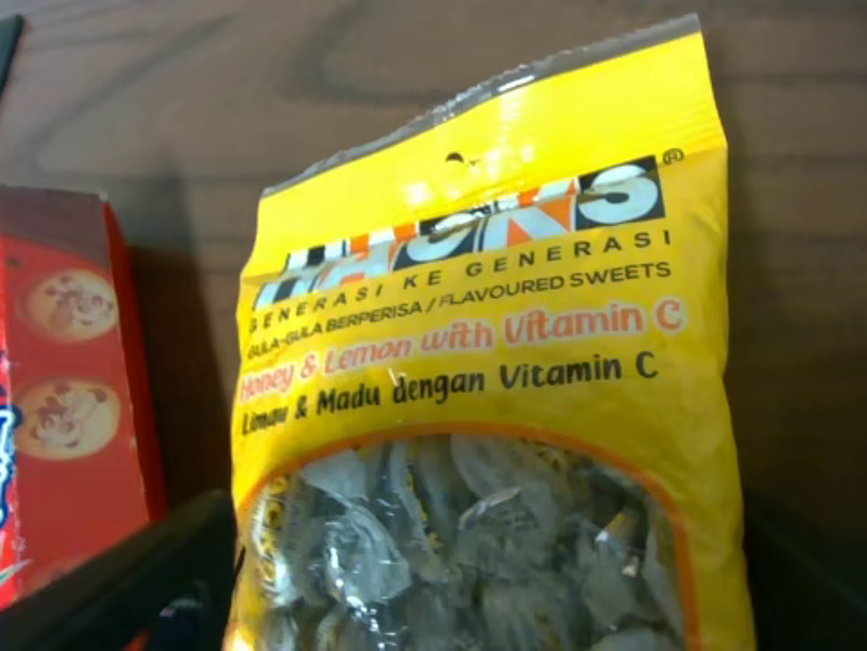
Input: From the gripper, is the red box @ [29, 460] toward the right or left edge of the image?
A: right
B: left
Output: B
Input: The packet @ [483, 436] is fixed in place; which horizontal direction should the red box @ [29, 460] be shifted to reach it?
A: right
B: left
Output: A
Input: Up or down: which image direction moves the gripper away from the packet?
A: down
B: up
Output: A
